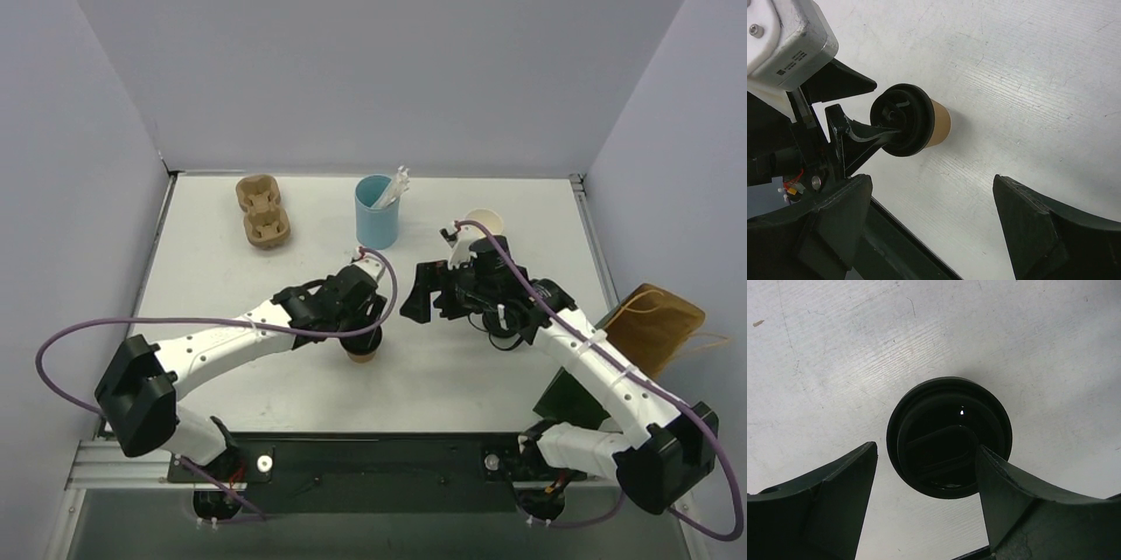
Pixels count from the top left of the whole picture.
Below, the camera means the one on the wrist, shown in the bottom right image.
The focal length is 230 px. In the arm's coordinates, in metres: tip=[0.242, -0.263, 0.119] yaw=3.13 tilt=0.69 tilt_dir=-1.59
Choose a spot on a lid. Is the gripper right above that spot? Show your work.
Lid: at (948, 437)
Going straight down, the gripper lands at: (925, 448)
Gap right in the picture ≈ 0.016 m
Gap up in the picture ≈ 0.008 m
Picture right, in the arm's axes = (cos(yaw), sin(yaw)) = (cos(3.13), sin(3.13)) = (-1.000, 0.012)
Picture up, in the arm's axes = (-sin(yaw), cos(yaw)) = (-0.012, -1.000)
Move = gap right × picture right + gap up × picture up = 0.016 × (-1.000, 0.012) + 0.008 × (-0.012, -1.000) = (-0.016, -0.008) m
New position = tip + move = (0.242, -0.263) + (-0.016, -0.008) = (0.226, -0.271) m
Length of the move = √((-0.016)² + (-0.008)²) = 0.018 m
Lined up (within 0.02 m)? 0.018 < 0.02, so yes
